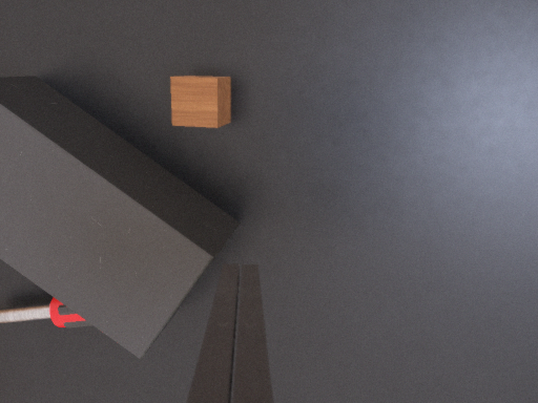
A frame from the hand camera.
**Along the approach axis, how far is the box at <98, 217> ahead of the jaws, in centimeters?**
Roughly 7.3 cm.

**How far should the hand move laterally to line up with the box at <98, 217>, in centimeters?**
Just about 7.4 cm to the left.

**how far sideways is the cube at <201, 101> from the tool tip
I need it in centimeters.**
2.3 cm to the left, approximately.

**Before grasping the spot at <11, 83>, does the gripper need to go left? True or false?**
true

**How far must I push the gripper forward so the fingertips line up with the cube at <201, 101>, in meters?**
Something like 0.104 m.

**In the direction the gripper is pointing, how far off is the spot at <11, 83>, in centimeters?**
The spot at <11, 83>: 12.3 cm.

